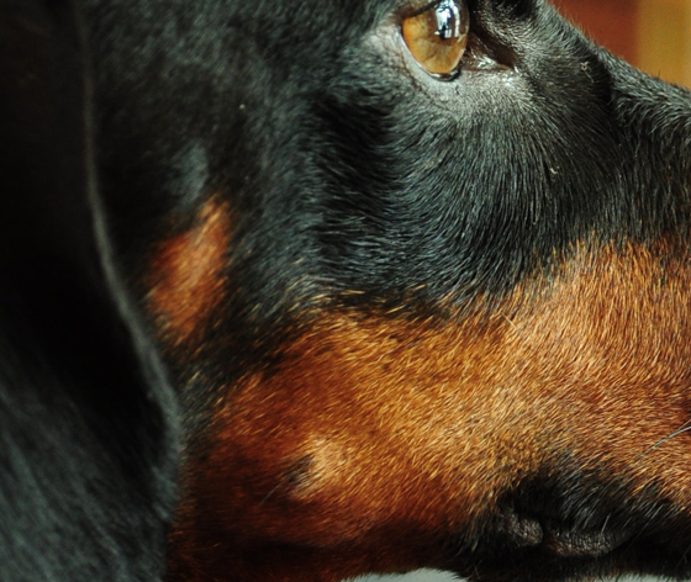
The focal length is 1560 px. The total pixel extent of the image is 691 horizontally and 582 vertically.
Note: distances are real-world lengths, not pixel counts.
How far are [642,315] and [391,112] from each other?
0.61ft

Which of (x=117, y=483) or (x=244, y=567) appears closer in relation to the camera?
(x=117, y=483)

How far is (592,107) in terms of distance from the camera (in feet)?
2.93

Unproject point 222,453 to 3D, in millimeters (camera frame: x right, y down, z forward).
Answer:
(-60, 80, 778)

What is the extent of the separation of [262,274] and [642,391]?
224 mm

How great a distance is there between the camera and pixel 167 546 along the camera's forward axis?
75 cm

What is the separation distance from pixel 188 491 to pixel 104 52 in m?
0.22

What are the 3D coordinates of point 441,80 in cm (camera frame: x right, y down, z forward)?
(5, -11, 81)

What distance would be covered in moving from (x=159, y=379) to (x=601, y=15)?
1997 millimetres

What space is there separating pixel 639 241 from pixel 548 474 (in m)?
0.14

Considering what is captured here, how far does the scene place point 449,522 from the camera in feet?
2.70

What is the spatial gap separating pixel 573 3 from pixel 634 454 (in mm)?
1822

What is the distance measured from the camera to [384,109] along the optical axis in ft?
2.51

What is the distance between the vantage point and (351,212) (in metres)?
0.77

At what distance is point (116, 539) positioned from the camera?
0.68 metres

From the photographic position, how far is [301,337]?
764 millimetres

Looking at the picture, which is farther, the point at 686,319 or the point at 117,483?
the point at 686,319

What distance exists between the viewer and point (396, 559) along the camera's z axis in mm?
849

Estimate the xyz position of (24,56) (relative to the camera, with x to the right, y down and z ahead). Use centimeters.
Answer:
(-13, -9, 64)

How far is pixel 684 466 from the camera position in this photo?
0.84 meters

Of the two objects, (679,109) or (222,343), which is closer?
(222,343)
